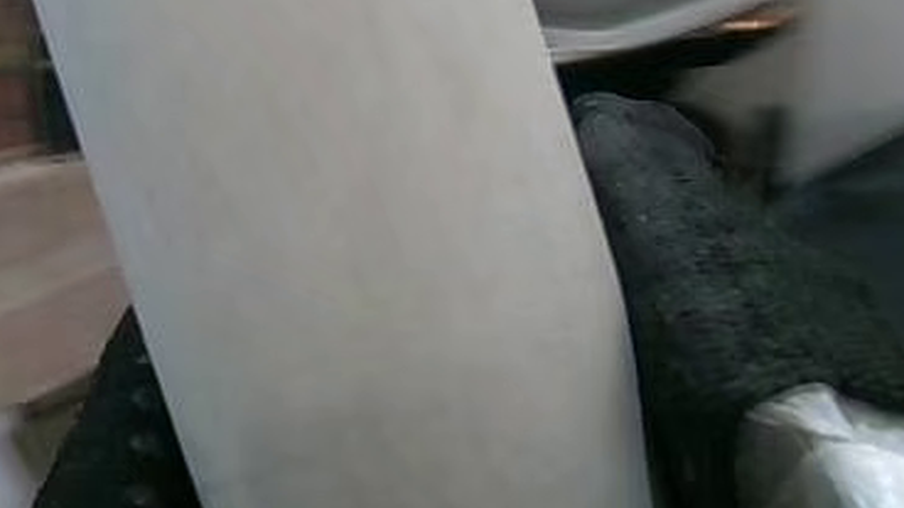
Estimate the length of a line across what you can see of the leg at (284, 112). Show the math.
Real size ~ 3.1 cm
Edge pixels: (91, 172), (539, 33)
Size in the image = sqrt((539 - 91)**2 + (172 - 33)**2) = 469 px
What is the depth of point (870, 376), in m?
0.060
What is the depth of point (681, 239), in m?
0.066
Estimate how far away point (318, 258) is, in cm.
5.9
